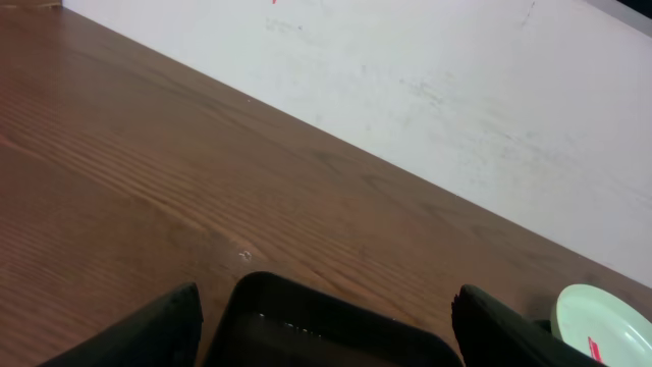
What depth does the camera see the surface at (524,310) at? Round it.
I'd say 42cm.
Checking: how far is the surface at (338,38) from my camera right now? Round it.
Its depth is about 53cm.
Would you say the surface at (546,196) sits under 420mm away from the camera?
No.
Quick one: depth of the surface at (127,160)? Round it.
It's roughly 34cm from the lens.
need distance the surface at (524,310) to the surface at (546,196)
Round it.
My estimate is 28cm.
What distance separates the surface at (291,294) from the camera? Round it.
Estimated at 25cm.
